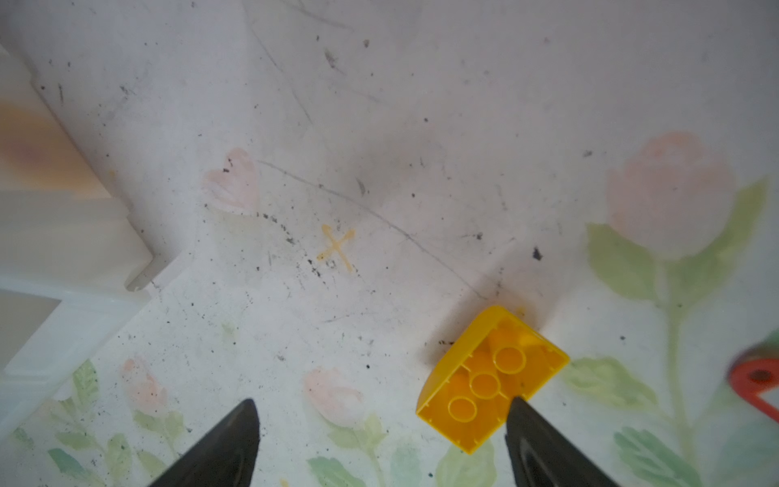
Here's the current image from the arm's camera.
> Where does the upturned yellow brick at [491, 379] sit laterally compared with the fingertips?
Just about 4.9 cm to the right.
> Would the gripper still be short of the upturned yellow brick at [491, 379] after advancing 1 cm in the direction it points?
yes
